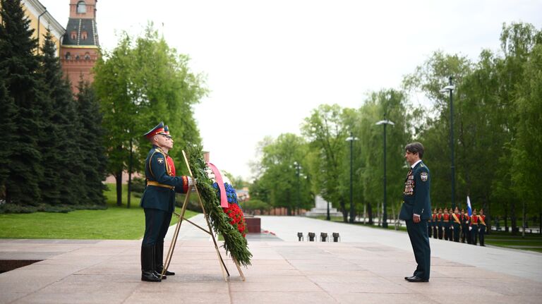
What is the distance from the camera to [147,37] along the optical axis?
168ft

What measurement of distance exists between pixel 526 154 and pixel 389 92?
18.2 metres

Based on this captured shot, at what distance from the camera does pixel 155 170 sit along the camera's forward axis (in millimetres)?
8211

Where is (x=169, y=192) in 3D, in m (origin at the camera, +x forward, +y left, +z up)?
(8.44, 1.58, -0.64)

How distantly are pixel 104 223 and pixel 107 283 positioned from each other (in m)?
18.9

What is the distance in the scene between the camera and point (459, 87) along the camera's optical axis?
38938 millimetres

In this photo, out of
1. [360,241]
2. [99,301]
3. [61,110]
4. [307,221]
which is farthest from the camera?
[307,221]

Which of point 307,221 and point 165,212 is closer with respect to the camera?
point 165,212

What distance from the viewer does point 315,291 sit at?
24.3ft

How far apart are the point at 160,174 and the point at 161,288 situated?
5.68ft

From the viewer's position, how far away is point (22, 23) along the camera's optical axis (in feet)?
102

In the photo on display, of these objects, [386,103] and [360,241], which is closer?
[360,241]

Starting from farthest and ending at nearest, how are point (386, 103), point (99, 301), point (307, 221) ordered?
point (307, 221) → point (386, 103) → point (99, 301)

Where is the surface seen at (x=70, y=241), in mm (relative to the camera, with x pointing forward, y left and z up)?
(16234, 5994, -2676)

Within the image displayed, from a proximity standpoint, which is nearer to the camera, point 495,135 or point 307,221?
point 495,135

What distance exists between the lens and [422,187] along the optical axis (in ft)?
29.2

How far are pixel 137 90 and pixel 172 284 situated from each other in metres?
44.0

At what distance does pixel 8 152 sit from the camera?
1080 inches

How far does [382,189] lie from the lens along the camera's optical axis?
46031 mm

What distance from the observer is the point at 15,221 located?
22.7 meters

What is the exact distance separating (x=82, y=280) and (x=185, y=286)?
157 centimetres

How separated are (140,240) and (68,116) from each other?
24284mm

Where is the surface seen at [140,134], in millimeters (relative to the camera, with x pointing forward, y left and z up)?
(47531, 11381, 1542)
